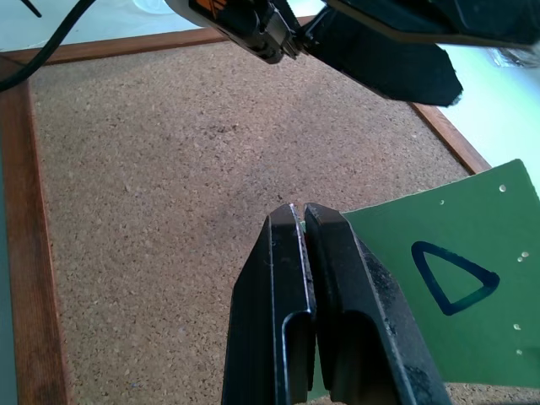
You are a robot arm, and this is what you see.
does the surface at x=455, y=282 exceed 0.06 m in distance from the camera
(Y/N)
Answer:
Y.
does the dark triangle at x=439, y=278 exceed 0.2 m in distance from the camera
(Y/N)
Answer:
N.
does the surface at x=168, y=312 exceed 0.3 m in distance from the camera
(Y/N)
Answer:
N.
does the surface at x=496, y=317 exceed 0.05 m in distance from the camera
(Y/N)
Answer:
Y.
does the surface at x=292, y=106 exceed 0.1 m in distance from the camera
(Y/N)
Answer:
Y.
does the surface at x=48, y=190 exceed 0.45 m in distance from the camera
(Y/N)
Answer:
N.
